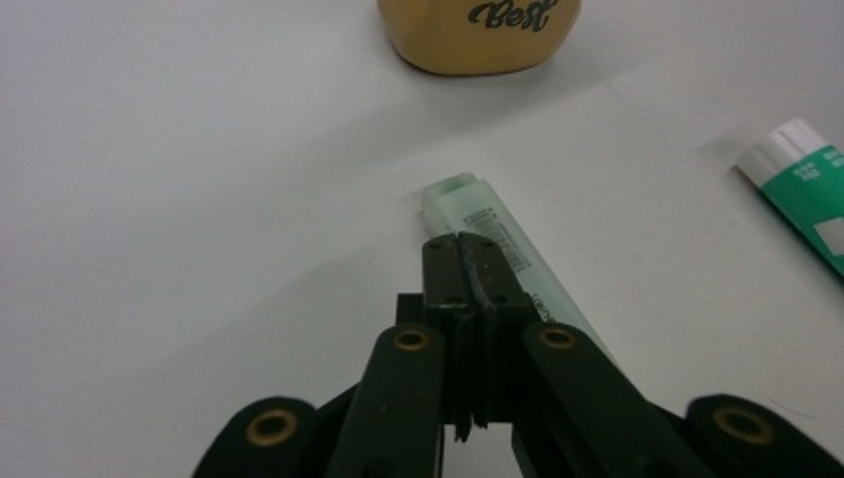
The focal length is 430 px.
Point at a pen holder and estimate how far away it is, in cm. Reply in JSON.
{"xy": [458, 36], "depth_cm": 16.1}
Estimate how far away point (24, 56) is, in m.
0.164
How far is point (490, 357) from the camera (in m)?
0.075
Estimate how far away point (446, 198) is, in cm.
14.0
